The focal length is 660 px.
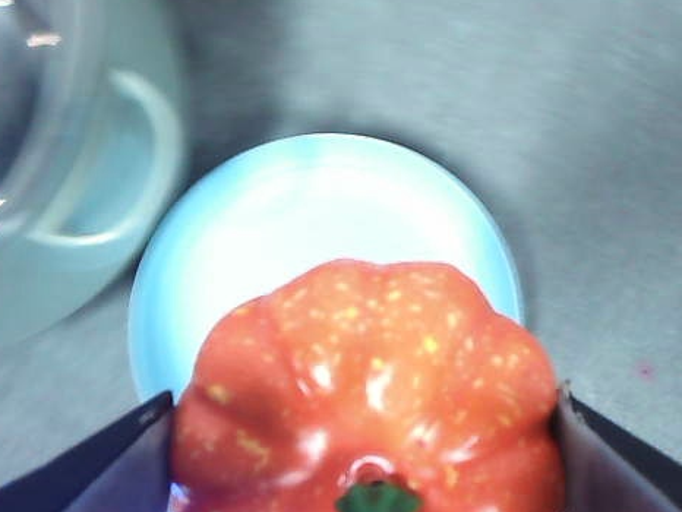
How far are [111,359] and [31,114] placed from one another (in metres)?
0.143

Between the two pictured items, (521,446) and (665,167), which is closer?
(521,446)

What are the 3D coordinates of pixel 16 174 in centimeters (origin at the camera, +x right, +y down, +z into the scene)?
(-11.6, -2.9, 24.3)

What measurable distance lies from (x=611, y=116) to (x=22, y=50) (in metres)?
0.329

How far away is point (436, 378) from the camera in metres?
0.117

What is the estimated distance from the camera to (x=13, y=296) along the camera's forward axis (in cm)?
28.4

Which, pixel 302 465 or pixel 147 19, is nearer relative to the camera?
pixel 302 465

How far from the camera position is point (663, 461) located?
0.099 m

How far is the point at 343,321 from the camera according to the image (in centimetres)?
12.0

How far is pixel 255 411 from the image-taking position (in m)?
0.116

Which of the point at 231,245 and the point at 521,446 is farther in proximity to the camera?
the point at 231,245

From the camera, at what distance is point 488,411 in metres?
0.116

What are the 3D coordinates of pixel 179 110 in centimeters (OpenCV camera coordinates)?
(-7.9, -7.2, 33.2)

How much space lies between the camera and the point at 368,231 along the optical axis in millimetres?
367

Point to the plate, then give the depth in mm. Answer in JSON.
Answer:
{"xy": [325, 247], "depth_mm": 368}

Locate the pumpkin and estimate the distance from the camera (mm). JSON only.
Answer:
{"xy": [369, 430], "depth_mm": 114}

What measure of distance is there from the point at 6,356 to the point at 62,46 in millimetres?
206

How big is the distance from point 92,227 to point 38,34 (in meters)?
0.179

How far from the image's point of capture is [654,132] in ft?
1.190
